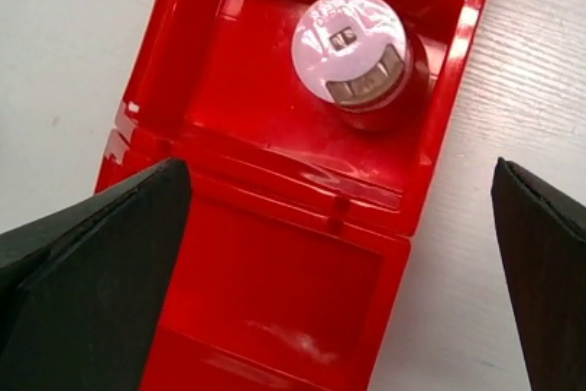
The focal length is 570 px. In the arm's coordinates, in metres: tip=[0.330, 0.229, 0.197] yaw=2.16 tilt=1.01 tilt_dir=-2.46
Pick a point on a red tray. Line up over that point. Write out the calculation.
Red tray: pixel (307, 212)
Where the gripper would land: (397, 176)
Offset right in the picture ~ -0.034 m
Offset up in the picture ~ -0.017 m
Picture right, in the arm's axes = (cos(yaw), sin(yaw)) = (cos(2.16), sin(2.16)) = (-0.556, 0.831)
Picture up, in the arm's axes = (-sin(yaw), cos(yaw)) = (-0.831, -0.556)
Move = offset right * picture right + offset up * picture up = -0.034 * (-0.556, 0.831) + (-0.017) * (-0.831, -0.556) = (0.033, -0.019) m
Goal = tip + move = (0.330, 0.229) + (0.033, -0.019) = (0.363, 0.210) m
Distance to move = sqrt(0.033**2 + (-0.019)**2) = 0.038 m
Lined up before moving (within 0.02 m)? 0.038 >= 0.02, so no
